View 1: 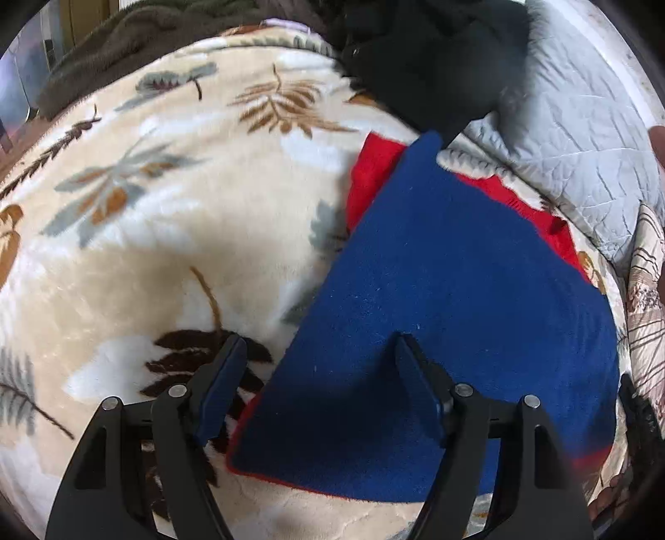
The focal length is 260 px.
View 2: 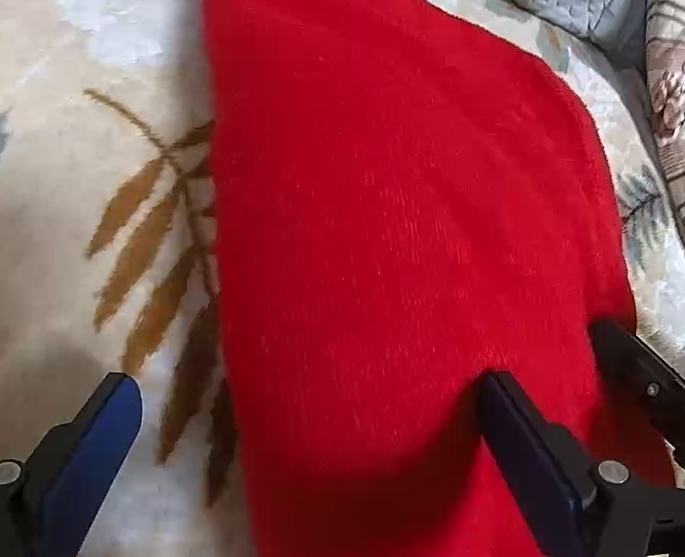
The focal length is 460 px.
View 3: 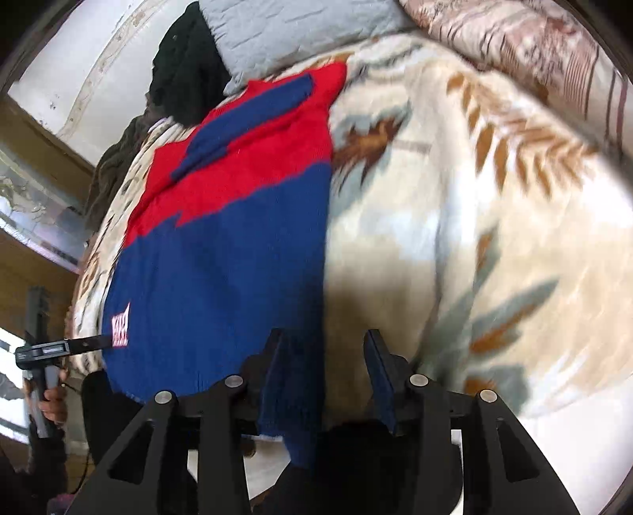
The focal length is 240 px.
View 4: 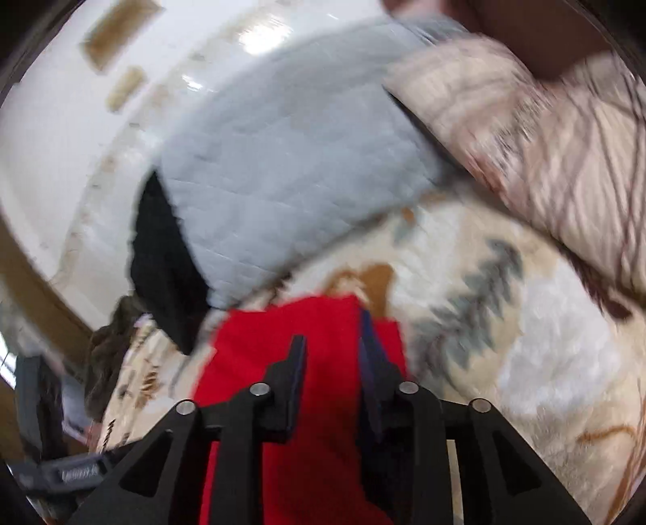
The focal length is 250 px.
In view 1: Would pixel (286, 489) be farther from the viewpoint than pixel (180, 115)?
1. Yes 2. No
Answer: 2
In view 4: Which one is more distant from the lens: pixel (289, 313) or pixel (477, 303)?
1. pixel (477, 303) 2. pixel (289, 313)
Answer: 2
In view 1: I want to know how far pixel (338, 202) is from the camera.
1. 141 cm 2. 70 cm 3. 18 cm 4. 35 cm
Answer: 3
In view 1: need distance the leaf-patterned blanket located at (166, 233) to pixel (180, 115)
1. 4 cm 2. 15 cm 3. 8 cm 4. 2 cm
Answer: 2
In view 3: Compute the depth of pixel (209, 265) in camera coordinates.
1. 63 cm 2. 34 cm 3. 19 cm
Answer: 3
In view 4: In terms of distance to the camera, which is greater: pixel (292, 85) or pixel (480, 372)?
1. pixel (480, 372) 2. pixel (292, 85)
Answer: 2
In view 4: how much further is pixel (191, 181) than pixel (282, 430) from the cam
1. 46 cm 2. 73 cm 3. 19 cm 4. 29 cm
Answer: 4
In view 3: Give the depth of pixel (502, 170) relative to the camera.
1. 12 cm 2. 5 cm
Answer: 1
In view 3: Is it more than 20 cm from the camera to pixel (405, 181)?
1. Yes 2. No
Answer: 2
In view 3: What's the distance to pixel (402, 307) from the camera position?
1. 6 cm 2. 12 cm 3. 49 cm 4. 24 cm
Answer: 2
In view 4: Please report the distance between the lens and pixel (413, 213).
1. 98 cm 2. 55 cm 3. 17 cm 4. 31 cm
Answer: 4
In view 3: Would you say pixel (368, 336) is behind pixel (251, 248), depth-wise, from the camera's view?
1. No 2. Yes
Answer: 1
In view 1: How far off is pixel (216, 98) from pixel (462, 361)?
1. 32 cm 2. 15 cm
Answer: 1
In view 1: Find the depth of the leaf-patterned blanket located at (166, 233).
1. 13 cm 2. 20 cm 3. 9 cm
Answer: 1
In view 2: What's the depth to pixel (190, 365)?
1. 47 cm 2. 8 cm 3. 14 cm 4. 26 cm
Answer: 3
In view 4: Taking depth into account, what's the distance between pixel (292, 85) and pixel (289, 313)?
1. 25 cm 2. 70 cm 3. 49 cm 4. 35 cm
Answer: 4
